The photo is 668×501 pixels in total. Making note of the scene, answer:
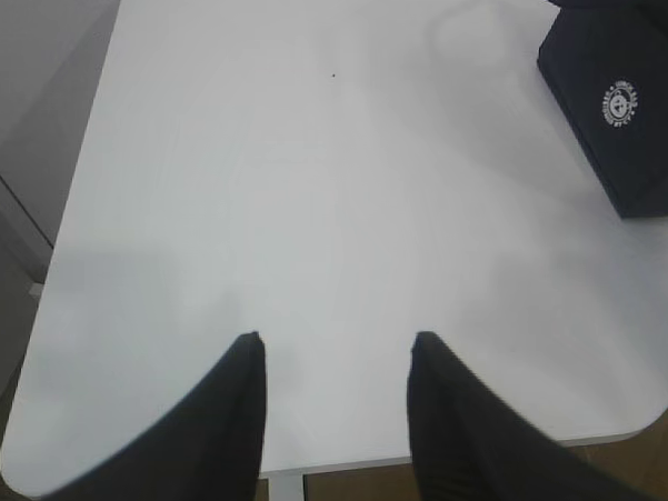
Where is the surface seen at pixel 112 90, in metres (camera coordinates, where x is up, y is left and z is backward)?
(0.163, 0.225, -0.551)

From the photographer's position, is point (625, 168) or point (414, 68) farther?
point (414, 68)

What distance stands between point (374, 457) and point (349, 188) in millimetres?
219

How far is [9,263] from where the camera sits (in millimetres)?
963

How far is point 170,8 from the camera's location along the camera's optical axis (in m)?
0.637

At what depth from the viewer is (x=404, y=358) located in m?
0.376

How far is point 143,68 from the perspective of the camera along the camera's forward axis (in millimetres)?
572

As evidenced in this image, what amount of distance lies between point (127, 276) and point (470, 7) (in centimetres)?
47.7

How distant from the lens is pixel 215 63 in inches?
22.59

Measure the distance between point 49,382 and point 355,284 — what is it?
8.64 inches

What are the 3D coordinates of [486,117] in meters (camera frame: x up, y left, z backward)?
(0.126, -0.143, -0.514)

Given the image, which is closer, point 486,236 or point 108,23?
point 486,236

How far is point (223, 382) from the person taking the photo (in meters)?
0.094

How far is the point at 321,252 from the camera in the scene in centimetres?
42.8

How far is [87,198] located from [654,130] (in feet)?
1.465

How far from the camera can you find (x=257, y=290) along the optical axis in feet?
1.341

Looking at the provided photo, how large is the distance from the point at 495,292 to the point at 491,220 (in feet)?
0.223

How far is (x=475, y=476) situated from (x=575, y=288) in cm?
36.9

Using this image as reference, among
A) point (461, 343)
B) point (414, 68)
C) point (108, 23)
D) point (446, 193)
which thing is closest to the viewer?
point (461, 343)

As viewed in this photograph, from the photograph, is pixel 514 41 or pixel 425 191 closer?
pixel 425 191

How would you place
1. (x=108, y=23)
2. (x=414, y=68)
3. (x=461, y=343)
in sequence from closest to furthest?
(x=461, y=343)
(x=414, y=68)
(x=108, y=23)

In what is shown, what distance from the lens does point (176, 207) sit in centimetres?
45.8

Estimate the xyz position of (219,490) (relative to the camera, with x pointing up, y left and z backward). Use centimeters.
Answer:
(-3.4, 1.6, -8.0)
